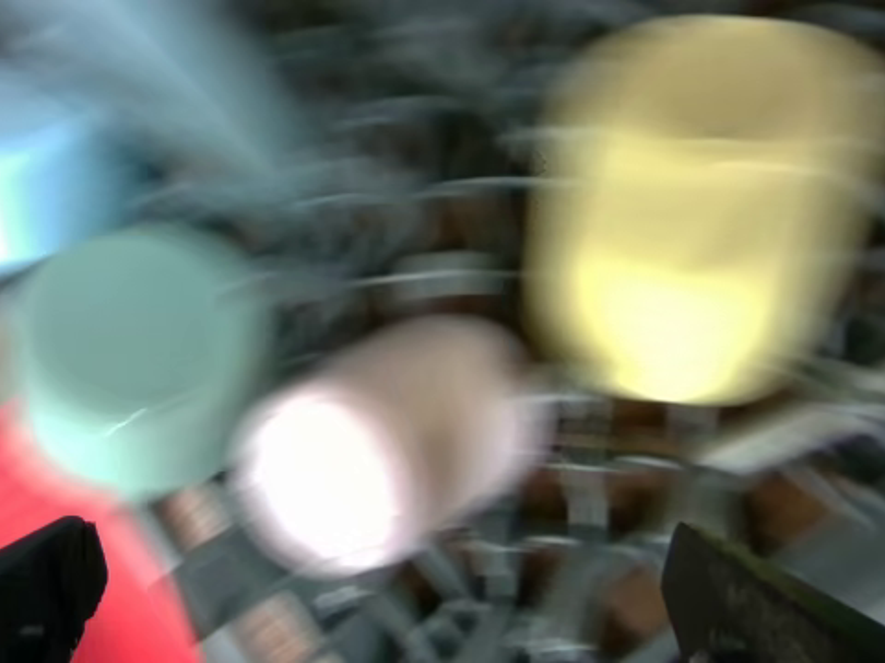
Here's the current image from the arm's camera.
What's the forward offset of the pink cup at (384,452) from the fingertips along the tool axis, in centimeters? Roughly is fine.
6 centimeters
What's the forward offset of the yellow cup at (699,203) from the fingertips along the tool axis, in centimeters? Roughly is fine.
10 centimeters
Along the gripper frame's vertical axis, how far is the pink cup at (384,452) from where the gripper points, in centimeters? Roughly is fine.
down 3 centimeters
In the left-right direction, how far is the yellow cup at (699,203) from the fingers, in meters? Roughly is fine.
right 0.09 meters
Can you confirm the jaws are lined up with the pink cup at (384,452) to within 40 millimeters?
yep
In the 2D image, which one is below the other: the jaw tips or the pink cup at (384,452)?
the jaw tips
